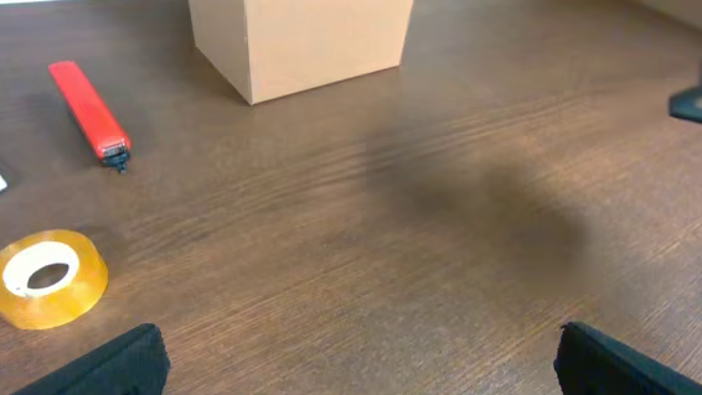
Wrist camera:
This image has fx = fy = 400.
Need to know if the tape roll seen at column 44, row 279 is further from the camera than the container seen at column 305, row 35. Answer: no
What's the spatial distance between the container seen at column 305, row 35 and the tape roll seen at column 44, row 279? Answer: 27.3 cm
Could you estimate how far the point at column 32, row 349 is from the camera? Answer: 21.4 cm
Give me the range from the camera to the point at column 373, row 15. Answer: 40.2 cm
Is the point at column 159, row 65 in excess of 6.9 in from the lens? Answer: yes
